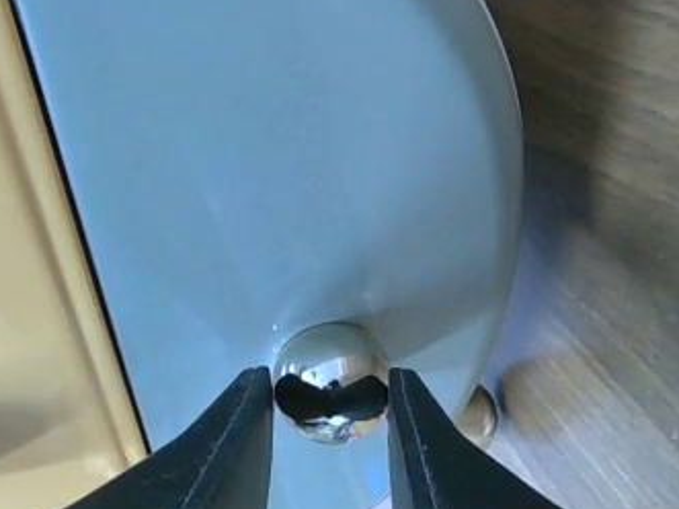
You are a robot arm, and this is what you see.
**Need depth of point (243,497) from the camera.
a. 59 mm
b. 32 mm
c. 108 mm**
c.

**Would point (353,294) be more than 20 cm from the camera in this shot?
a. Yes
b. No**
b.

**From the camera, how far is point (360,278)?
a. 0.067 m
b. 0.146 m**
b.

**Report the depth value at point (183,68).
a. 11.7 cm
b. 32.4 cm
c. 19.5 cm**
a.

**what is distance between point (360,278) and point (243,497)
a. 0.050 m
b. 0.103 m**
a.

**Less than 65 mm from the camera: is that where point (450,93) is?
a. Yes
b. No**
b.

